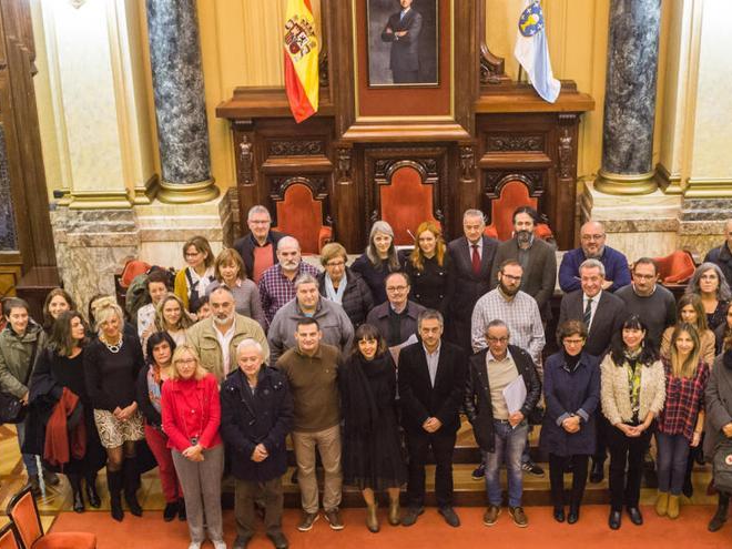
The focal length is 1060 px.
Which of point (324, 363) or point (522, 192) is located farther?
point (522, 192)

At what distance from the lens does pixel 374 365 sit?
256 inches

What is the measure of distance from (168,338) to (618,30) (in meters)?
4.96

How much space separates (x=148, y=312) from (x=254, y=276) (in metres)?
1.04

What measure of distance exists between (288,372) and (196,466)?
32.4 inches

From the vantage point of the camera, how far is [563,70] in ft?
31.2

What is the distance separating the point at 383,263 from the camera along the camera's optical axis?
7337mm

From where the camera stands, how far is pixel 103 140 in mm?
9178

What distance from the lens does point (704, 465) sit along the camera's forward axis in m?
7.45

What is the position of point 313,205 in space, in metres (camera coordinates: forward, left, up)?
(9.64, 0.48, 0.62)

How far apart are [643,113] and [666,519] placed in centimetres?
382

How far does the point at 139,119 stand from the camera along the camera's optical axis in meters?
9.34

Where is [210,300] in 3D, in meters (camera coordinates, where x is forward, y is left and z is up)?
(6.63, 0.97, -0.16)

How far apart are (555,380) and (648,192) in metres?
3.42

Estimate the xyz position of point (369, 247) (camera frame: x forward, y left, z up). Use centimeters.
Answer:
(737, -3, 19)

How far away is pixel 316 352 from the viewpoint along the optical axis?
6471 millimetres

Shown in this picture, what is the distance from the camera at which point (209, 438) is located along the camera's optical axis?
6.40 meters

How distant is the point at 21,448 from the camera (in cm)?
719

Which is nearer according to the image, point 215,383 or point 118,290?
point 215,383

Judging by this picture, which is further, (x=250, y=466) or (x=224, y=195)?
(x=224, y=195)

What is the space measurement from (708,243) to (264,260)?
3.97 m
